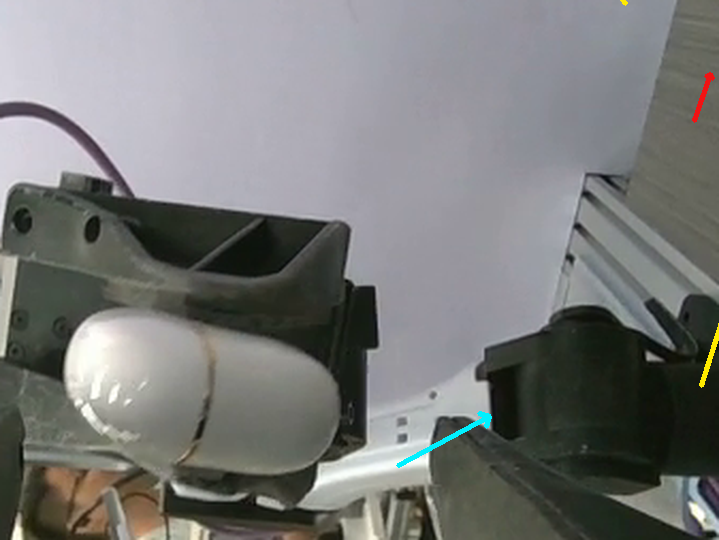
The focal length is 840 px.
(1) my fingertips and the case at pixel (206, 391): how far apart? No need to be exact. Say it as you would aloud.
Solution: two centimetres
